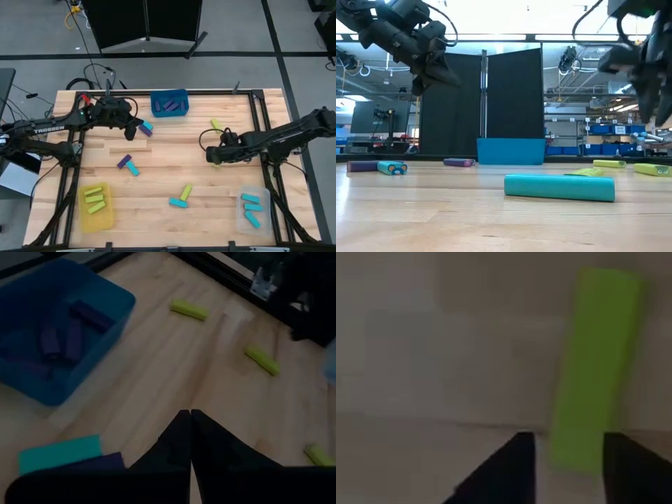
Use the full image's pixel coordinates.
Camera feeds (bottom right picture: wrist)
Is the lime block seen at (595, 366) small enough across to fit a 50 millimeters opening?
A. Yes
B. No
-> A
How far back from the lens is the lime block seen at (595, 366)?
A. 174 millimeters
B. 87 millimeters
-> A
